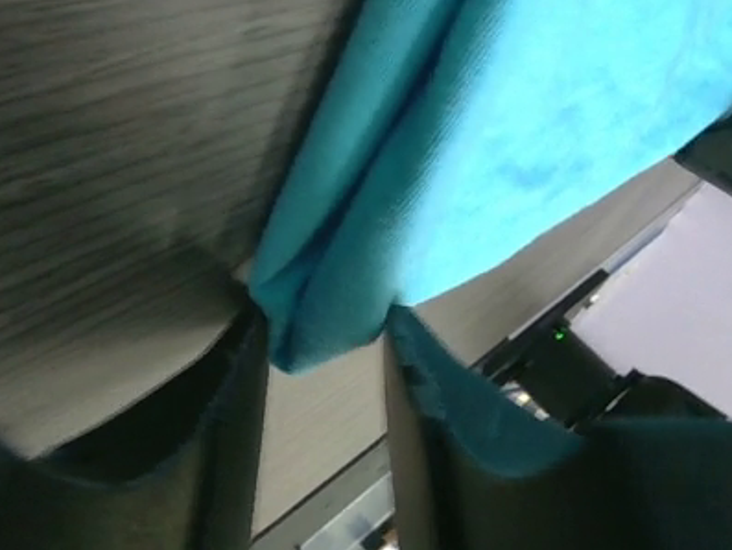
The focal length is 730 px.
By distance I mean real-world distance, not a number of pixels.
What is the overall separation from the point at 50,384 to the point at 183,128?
0.050m

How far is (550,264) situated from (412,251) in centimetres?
30.3

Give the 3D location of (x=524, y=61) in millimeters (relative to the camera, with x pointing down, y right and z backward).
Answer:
(-34, 25, -115)

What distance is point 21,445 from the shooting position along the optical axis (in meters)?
0.121

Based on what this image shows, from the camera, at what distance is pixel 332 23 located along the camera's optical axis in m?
0.095

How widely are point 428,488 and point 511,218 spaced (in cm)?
10.5

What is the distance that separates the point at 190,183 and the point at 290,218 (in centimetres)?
2.2

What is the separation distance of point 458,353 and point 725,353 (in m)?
0.532

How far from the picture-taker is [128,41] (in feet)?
0.237

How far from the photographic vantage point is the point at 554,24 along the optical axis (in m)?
0.113

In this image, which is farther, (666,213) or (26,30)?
(666,213)

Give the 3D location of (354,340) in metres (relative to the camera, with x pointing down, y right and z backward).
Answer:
(0.012, -0.002, -0.135)

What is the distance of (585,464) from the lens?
0.131 feet

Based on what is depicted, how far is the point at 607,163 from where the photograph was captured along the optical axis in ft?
0.646

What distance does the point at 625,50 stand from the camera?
0.157 meters

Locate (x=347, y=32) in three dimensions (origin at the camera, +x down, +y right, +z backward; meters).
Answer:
(-0.034, -0.003, -0.100)

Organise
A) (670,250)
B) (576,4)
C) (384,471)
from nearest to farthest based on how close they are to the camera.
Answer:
(576,4)
(384,471)
(670,250)

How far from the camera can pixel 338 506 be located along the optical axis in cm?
49.0

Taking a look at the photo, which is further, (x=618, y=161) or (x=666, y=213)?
(x=666, y=213)

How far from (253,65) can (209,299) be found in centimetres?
5.4

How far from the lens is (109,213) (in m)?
0.091

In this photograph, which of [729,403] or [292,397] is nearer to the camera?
[292,397]

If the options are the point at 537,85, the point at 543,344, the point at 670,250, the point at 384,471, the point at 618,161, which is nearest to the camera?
the point at 537,85
